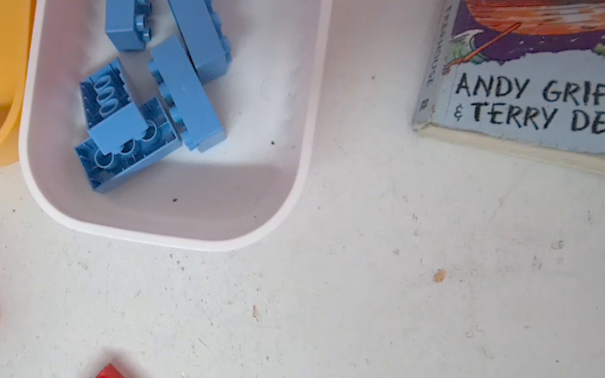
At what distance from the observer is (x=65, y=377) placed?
291mm

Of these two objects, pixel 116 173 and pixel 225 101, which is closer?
pixel 116 173

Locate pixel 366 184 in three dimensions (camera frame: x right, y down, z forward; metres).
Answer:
(0.034, -0.002, 0.324)

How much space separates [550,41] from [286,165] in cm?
15.0

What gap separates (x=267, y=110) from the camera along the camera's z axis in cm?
31.9

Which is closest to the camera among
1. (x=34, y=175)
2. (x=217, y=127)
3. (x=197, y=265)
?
(x=34, y=175)

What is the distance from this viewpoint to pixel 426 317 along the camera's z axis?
1.045 ft

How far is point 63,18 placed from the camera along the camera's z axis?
0.890 ft

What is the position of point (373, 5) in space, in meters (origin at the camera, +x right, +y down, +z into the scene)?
(0.038, -0.107, 0.335)

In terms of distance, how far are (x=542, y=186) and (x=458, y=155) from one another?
1.83 inches

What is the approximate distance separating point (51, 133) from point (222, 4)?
14.0cm

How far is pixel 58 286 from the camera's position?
0.972ft

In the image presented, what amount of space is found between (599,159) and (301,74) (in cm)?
15.6

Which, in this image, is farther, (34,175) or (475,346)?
(475,346)

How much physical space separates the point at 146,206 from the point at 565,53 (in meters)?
0.247

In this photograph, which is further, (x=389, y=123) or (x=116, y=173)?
(x=389, y=123)

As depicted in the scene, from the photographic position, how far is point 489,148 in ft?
1.064

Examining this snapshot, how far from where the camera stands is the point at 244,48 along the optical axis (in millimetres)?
322

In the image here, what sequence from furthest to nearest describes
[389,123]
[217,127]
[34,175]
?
[389,123], [217,127], [34,175]

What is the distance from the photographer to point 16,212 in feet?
0.978

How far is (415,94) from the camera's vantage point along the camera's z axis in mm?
332

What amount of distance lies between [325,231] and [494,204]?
0.095m

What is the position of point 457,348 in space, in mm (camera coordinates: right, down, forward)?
(84, 89, 318)
